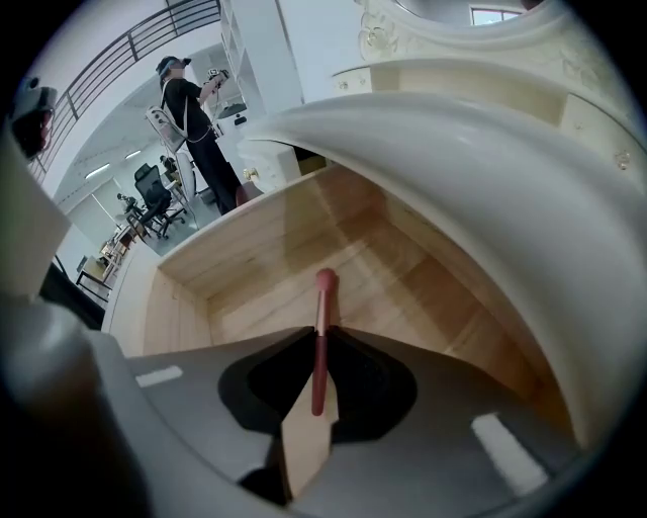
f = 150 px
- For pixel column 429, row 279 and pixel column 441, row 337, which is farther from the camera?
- pixel column 429, row 279
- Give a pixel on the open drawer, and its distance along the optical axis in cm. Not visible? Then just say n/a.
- column 253, row 272, 18.4 centimeters
